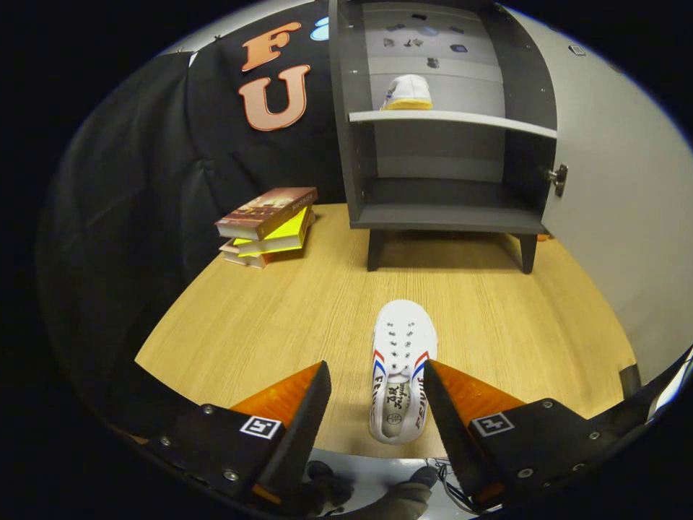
distance from camera to point <423, 226>? approximately 13 inches
What's the spatial distance between point <423, 226> and point <368, 383>? approximately 10 inches
Which object, point <502, 147> or point <393, 224>, has more distance to the camera? point <502, 147>
So how far away from us is point <509, 420> in this picture? approximately 2 inches
Based on this photo, what's the distance between point <502, 157> and point <509, 420>? approximately 24 inches
What's the 3D distance point <393, 224> to point <367, 392>? approximately 10 inches
So how far away from us is point <368, 383> in this picture? approximately 9 inches
